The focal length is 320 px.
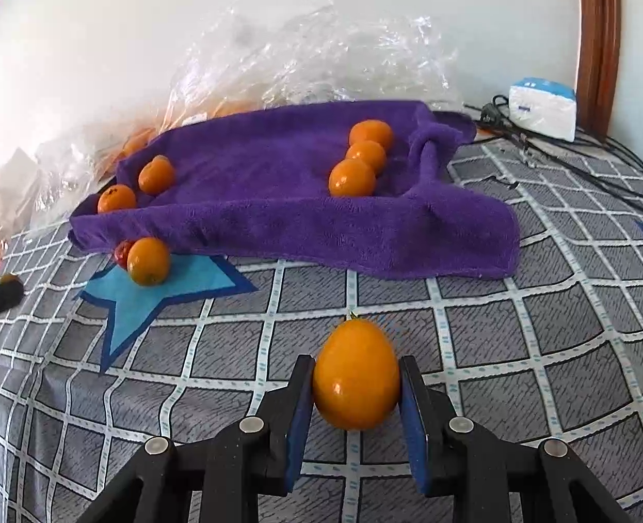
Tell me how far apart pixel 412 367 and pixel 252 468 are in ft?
0.206

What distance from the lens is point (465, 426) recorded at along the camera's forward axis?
2.70 inches

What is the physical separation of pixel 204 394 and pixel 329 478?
7.0 cm

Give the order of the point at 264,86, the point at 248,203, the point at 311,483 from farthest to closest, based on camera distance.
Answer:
the point at 264,86, the point at 248,203, the point at 311,483

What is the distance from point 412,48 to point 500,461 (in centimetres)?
42.0

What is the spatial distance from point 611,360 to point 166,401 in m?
0.211

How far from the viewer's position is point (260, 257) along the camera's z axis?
200 millimetres

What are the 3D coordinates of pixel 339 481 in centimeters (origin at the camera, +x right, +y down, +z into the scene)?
(0.5, 8.1, 9.8)

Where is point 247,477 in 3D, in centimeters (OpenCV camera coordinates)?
(-1.8, 4.8, 5.9)

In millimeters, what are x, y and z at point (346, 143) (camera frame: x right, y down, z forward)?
(22, -117, 300)

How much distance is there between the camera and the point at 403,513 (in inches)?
3.22

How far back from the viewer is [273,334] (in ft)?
0.507

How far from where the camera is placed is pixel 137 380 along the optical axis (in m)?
0.144

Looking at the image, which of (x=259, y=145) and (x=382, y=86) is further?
(x=382, y=86)

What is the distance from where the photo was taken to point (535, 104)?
0.932 ft

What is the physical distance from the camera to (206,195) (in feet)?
0.882

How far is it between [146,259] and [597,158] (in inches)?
17.71

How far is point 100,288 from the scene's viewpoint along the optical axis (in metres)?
0.211

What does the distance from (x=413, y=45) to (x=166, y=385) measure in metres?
0.415

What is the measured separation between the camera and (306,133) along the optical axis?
33.3 centimetres

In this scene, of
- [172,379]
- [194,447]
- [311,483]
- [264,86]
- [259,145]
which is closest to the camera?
[194,447]

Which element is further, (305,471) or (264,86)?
(264,86)
